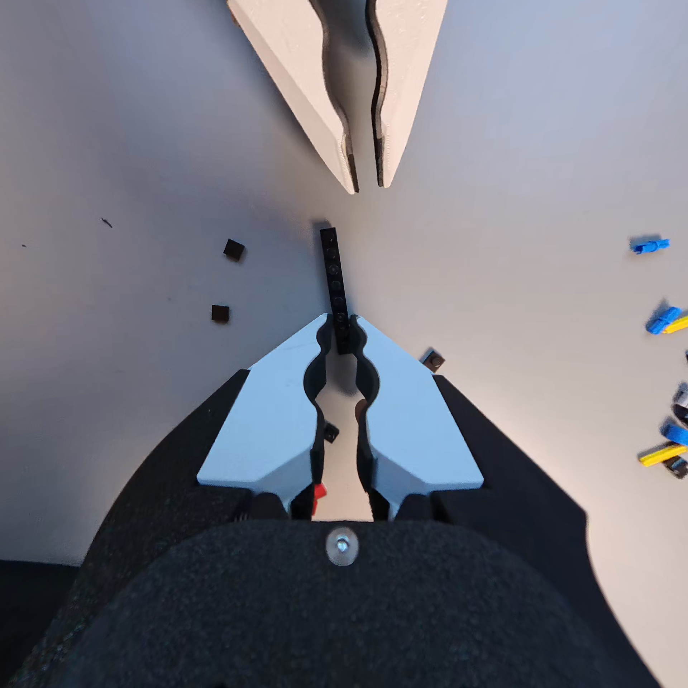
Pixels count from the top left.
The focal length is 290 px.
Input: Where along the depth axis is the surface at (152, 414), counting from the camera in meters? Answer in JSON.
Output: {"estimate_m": 0.163}
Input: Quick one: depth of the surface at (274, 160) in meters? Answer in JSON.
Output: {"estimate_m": 0.144}
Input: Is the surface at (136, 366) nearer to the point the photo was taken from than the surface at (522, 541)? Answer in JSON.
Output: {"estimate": false}
